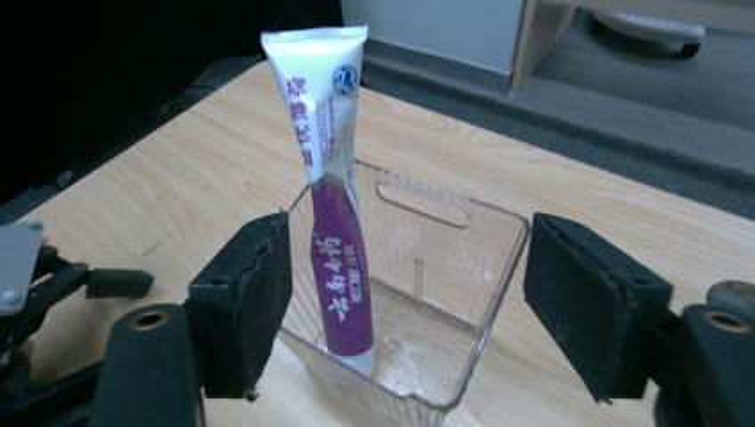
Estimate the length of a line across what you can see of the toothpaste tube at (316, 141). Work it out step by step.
True size ≈ 14.6 cm
Edges: (314, 30), (320, 314)
Size in the image = sqrt((320 - 314)^2 + (314 - 30)^2) = 284 px
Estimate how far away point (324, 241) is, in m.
0.192
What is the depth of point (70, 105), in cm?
118.7
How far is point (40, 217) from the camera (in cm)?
36.9
